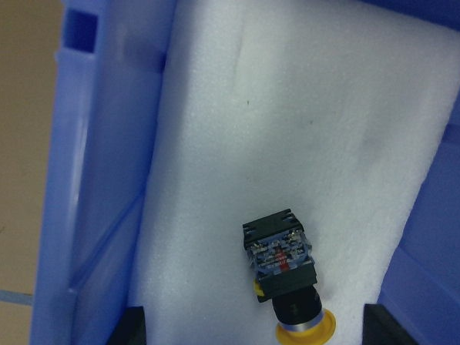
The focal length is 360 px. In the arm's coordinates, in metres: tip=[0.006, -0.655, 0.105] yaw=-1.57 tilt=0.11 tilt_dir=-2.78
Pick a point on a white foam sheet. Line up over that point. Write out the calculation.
White foam sheet: at (309, 107)
Going straight down, the gripper lands at: (238, 248)
Error right in the picture: about 0.043 m
Error up in the picture: about 0.089 m
Picture right, in the arm's axes = (cos(yaw), sin(yaw)) = (cos(-1.57), sin(-1.57)) = (0.001, -1.000)
Picture up, in the arm's axes = (-sin(yaw), cos(yaw)) = (1.000, 0.001)
Move = error right * picture right + error up * picture up = 0.043 * (0.001, -1.000) + 0.089 * (1.000, 0.001) = (0.089, -0.043) m
Target = tip + move = (0.006, -0.655) + (0.089, -0.043) = (0.095, -0.698) m
Length of the move = sqrt(0.089^2 + (-0.043)^2) = 0.099 m
Lined up before the move (within 0.02 m)? 0.099 >= 0.02, so no
